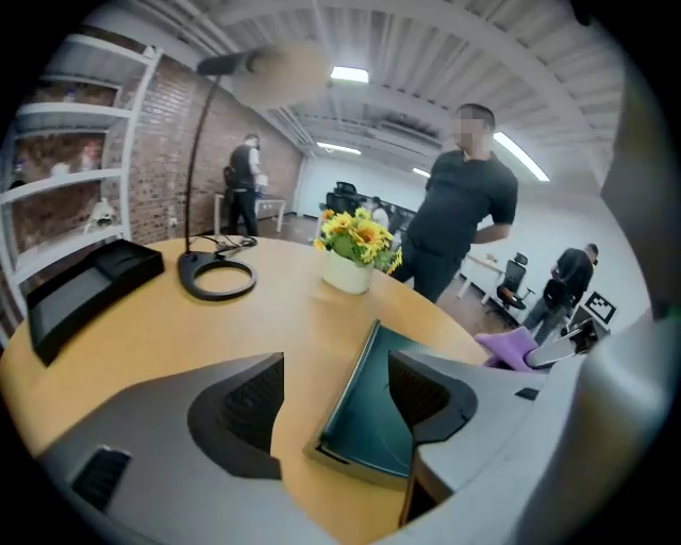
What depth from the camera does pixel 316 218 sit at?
16.736 ft

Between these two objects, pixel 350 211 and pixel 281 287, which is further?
pixel 350 211

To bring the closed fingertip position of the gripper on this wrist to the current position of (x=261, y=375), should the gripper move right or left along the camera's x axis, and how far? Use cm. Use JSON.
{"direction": "left", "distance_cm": 5.1}

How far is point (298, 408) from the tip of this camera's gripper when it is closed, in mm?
112

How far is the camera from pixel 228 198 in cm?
179.2

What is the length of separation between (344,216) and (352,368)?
0.921 feet

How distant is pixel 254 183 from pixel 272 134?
2.290m

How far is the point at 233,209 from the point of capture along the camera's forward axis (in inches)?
75.03

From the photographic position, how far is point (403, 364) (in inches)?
3.44

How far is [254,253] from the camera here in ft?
1.442

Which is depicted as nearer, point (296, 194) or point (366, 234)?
point (366, 234)

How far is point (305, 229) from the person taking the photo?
4002 millimetres

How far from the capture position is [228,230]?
6.773 feet

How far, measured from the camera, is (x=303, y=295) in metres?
0.328

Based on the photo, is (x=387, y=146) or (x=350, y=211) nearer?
(x=350, y=211)

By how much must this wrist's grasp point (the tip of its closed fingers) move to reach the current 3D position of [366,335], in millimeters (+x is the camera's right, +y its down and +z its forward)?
(37, 59, 156)

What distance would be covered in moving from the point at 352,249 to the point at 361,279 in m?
0.081

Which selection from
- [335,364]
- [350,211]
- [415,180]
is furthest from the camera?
[415,180]

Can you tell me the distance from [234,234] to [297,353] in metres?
2.538

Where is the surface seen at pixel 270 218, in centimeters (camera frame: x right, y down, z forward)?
(-181.0, -135.7, 388.1)

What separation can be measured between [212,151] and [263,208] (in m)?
1.726

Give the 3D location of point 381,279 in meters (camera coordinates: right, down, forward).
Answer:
(0.130, 0.027, 0.501)

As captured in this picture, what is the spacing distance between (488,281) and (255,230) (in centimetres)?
479.6

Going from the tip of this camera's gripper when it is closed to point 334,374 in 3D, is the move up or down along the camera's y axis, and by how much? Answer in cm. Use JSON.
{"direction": "down", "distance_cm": 8.1}

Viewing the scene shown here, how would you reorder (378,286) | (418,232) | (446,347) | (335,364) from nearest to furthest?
(335,364)
(446,347)
(378,286)
(418,232)

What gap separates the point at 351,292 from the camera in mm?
369

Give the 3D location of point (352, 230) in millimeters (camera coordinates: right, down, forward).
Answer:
(24, -82, 318)
